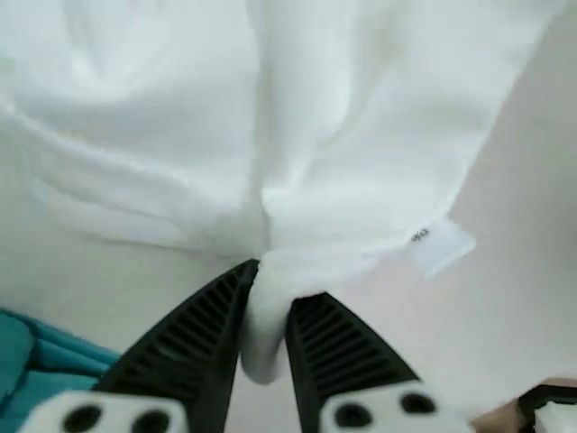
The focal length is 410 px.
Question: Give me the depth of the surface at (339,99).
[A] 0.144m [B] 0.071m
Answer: A

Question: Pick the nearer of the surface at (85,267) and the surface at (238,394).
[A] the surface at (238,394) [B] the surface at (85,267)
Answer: B

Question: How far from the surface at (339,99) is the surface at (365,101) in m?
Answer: 0.009m

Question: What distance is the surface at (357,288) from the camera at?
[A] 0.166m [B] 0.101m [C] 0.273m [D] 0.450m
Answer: A

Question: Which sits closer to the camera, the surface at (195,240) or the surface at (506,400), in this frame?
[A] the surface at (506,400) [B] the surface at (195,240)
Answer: B

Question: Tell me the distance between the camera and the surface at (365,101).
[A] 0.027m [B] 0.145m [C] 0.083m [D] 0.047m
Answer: B

